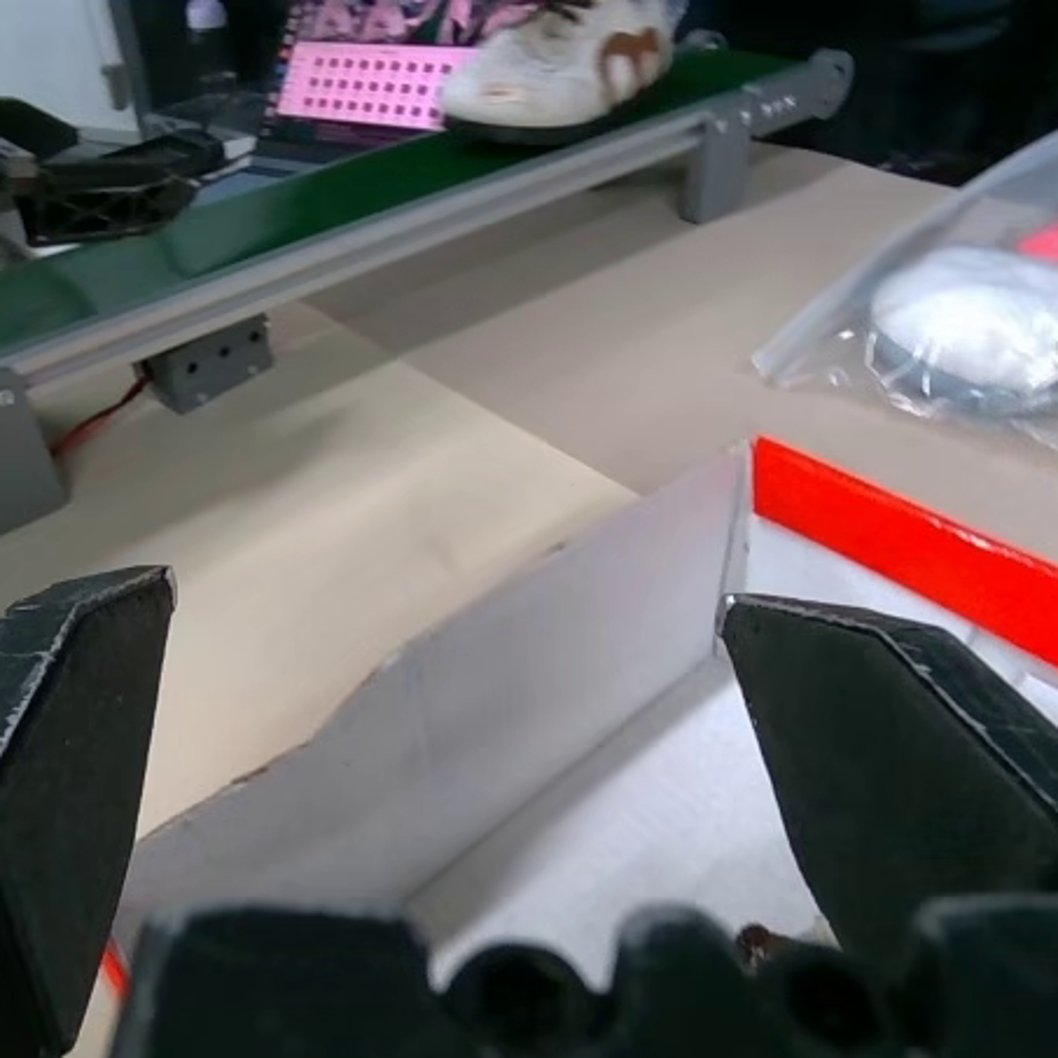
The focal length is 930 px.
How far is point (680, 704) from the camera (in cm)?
27.0
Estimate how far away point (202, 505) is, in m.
0.380
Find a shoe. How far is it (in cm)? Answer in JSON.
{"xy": [550, 80], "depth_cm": 47.7}
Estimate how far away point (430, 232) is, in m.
0.444
